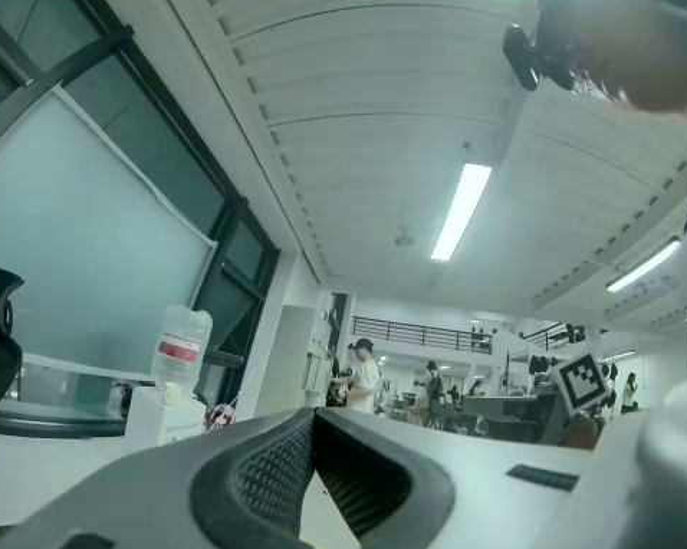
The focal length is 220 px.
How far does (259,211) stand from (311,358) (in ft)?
5.616

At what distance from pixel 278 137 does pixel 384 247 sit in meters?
1.819

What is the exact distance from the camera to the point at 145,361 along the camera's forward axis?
3.457 ft

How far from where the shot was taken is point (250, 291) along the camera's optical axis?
2198mm

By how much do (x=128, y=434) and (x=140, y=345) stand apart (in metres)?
0.643

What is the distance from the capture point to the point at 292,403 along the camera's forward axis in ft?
6.218

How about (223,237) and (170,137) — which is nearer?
(170,137)

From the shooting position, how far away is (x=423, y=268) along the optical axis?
313.3 centimetres

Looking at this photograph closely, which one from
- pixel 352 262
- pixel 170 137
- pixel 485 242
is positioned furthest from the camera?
pixel 352 262

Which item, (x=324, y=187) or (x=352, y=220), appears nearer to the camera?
(x=324, y=187)

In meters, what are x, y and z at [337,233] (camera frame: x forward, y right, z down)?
(2.815, -0.078, -0.529)

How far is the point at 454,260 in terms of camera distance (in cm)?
282.1

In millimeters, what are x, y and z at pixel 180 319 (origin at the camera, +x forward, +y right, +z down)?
(861, -789, 203)

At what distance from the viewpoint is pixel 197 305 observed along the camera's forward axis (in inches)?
57.45

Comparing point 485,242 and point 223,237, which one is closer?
point 223,237

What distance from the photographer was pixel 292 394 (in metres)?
1.936

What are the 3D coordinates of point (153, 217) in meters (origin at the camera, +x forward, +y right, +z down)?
(1.121, -1.237, -0.428)

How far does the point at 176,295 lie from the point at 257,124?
1491 mm

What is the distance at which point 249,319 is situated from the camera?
2.301 m

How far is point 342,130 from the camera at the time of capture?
1.603 m

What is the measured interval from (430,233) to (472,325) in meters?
4.912

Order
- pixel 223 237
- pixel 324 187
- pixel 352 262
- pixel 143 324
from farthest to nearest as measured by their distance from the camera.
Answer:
pixel 352 262, pixel 324 187, pixel 223 237, pixel 143 324

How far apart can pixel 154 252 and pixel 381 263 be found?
277.7cm
